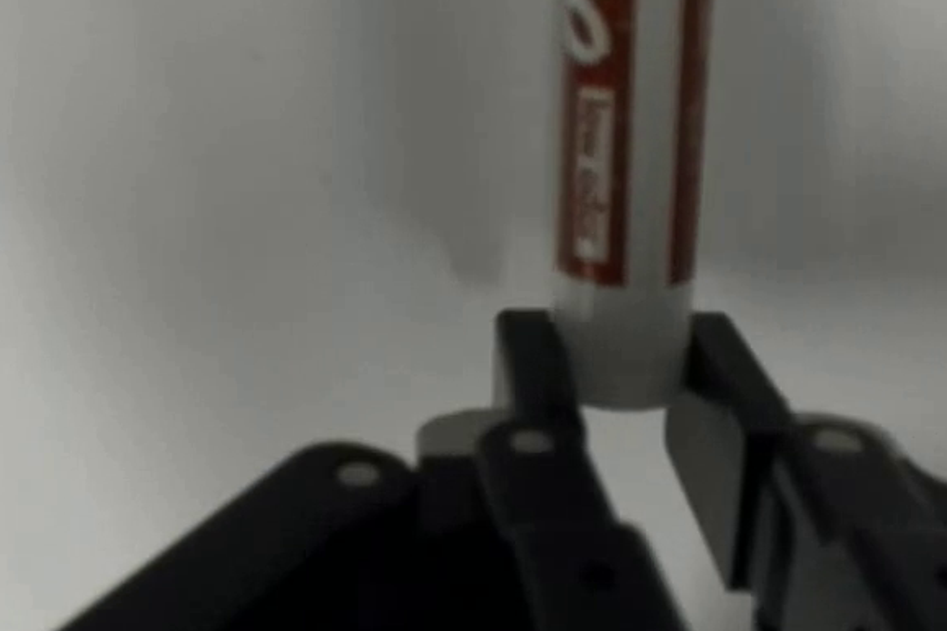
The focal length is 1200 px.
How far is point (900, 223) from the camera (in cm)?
17.9
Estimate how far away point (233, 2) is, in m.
0.185
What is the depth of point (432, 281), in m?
0.205
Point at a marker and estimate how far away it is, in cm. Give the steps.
Pixel: (650, 267)
Opposite edges: (558, 32), (709, 41)
Apparent size = √((709 - 558)² + (41 - 32)²) = 151 px
Real size ≈ 1.7 cm
Depth = focal length × real size / apparent size = 1200 × 1.7 / 151 = 13.5 cm
